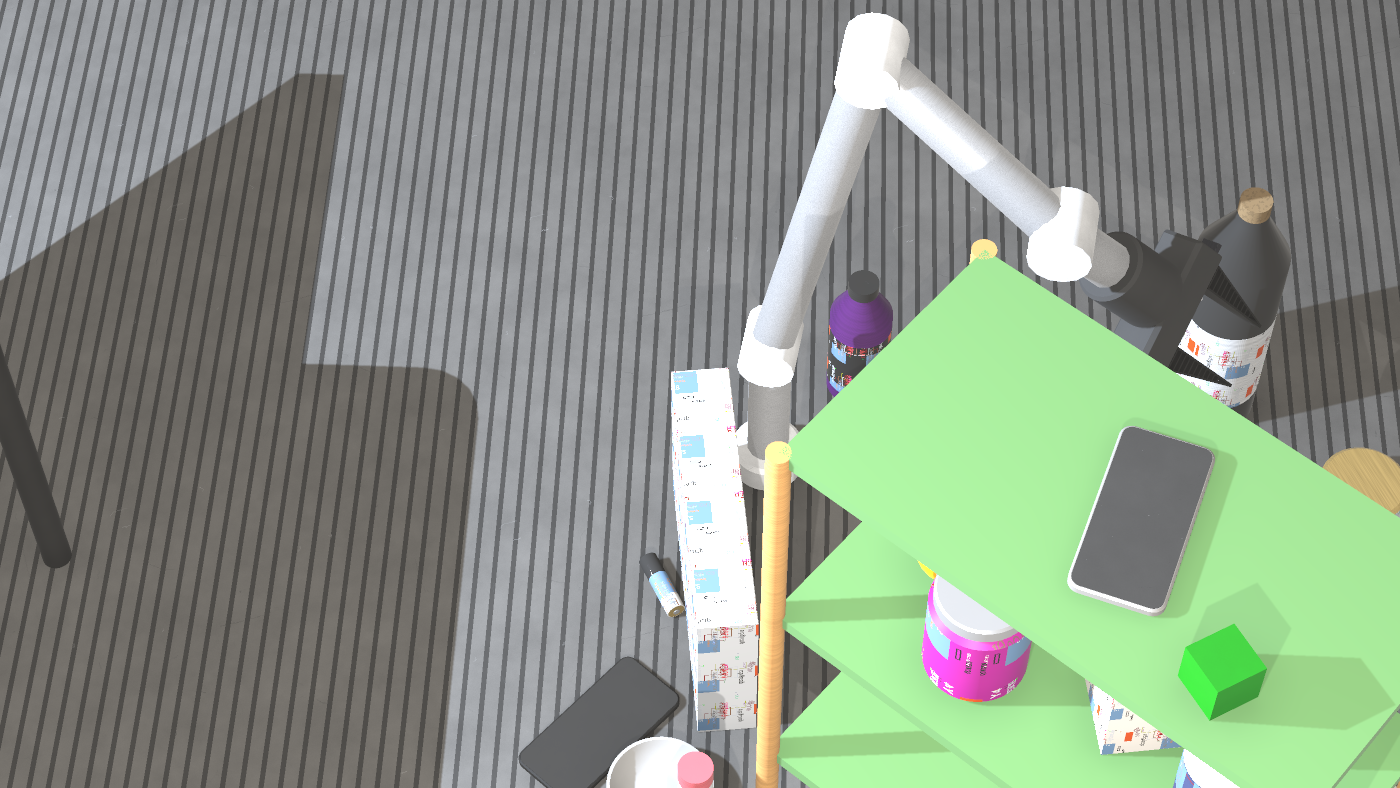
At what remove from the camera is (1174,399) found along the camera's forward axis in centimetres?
205.4

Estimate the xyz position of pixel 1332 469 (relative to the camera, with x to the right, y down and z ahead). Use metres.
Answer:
(0.610, 0.073, 2.785)

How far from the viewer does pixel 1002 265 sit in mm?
2123

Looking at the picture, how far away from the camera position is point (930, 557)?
6.494 feet

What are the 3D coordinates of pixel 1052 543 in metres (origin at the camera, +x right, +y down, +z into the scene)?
(0.243, 0.103, 1.985)

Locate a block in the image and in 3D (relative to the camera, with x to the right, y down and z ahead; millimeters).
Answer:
[1222, 672], at (341, 182, 1883)

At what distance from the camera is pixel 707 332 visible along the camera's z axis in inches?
115.14

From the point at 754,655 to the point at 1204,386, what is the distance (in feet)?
1.82

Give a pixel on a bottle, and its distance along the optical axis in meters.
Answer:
(1259, 286), 2.661 meters

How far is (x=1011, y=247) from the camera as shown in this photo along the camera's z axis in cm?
298.6

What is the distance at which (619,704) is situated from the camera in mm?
2671

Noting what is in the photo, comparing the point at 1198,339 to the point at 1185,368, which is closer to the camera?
the point at 1185,368

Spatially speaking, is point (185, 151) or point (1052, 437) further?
point (185, 151)

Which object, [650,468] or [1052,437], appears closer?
[1052,437]

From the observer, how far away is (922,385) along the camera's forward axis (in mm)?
2062

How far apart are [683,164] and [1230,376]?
0.64 meters

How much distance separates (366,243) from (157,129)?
28.0cm

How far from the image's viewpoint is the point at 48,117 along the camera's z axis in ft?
10.14

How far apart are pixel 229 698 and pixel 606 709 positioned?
35.2cm
